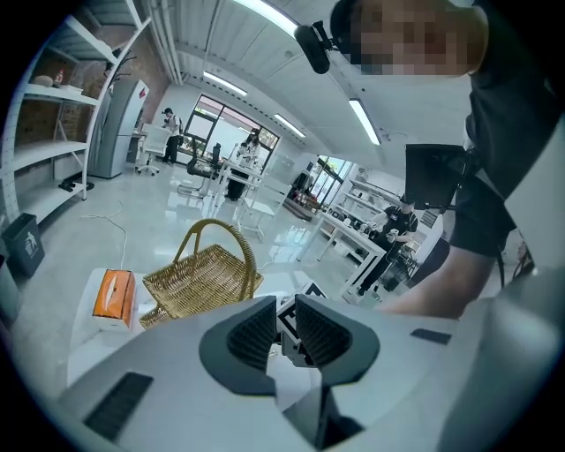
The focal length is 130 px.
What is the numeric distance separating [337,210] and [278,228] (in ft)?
6.887

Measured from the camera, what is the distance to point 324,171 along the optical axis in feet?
15.776

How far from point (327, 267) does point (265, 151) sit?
4699 mm

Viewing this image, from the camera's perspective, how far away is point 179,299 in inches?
7.24

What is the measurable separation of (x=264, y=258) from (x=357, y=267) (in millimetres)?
2343

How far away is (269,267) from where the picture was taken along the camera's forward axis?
1437mm

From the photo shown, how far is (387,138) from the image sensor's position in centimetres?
172.6

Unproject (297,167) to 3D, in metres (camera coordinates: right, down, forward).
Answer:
(0.551, -2.489, 5.211)

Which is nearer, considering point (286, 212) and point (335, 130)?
point (335, 130)

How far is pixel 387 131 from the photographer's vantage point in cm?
191.1

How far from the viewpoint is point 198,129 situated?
3.511 metres

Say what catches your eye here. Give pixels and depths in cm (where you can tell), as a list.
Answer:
- basket (198, 279): 24.3 cm
- orange box (115, 293)

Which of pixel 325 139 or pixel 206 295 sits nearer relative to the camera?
pixel 206 295

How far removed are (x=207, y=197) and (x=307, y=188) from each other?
153.40 inches

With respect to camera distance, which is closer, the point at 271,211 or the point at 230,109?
the point at 271,211

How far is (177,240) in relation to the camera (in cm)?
106.8

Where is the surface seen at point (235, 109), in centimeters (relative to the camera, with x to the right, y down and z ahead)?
(-168.4, -405.8, 351.3)

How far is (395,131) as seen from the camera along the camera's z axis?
5.870 ft
